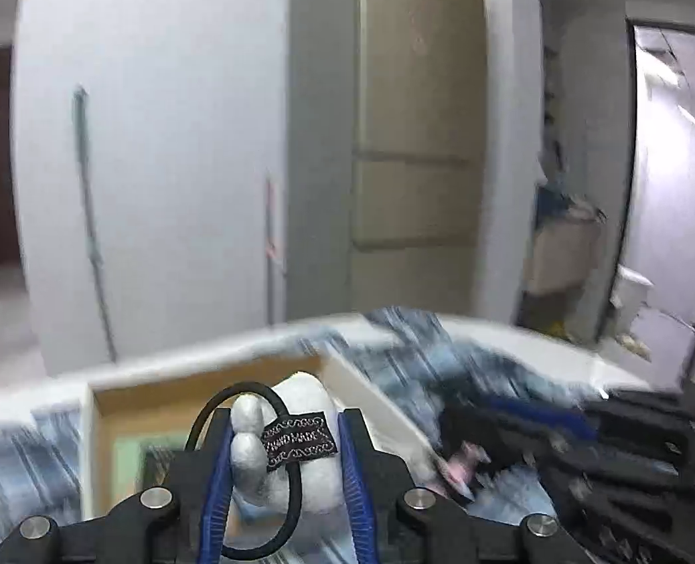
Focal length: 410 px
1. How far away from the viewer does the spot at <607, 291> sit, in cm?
228.8
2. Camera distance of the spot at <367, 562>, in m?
0.071
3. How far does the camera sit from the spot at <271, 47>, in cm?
129.5
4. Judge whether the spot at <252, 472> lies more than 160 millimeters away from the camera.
no
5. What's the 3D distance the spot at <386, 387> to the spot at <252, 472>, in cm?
33.5
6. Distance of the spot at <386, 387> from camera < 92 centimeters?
yes
